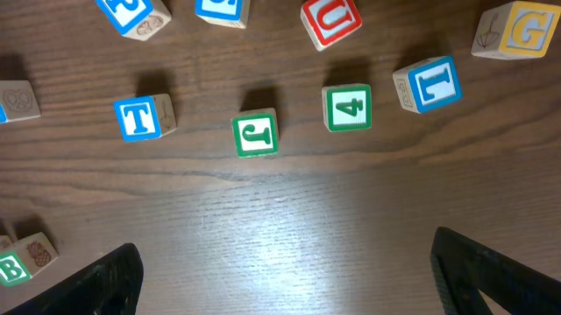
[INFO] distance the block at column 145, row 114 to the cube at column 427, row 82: 19.7cm
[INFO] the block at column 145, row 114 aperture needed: 4.0cm
